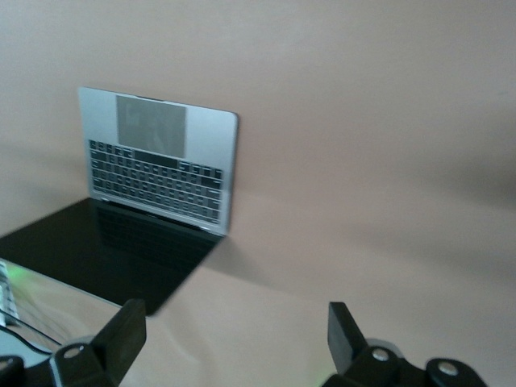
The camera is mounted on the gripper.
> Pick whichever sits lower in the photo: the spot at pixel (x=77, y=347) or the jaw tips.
the spot at pixel (x=77, y=347)
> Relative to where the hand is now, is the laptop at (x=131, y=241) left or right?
left
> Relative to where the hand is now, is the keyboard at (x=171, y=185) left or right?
left
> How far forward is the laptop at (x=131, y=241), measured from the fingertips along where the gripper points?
about 33.7 cm
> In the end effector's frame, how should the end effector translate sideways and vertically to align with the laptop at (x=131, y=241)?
left by 19.3 cm and down by 5.5 cm
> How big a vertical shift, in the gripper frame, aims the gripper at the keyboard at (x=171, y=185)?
up by 3.2 cm
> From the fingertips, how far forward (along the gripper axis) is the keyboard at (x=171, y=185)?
about 38.8 cm
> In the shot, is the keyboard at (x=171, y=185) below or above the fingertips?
above
